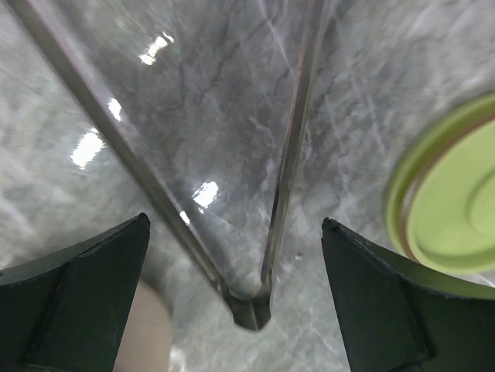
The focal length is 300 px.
<question>How much do the fingers need to go left or right to get in line with the green lid at x=441, y=194?</question>
<answer>right by 0.112 m</answer>
<question>How far must I push the gripper forward so the fingertips line up with the green lid at x=441, y=194?</question>
<answer>0.022 m</answer>
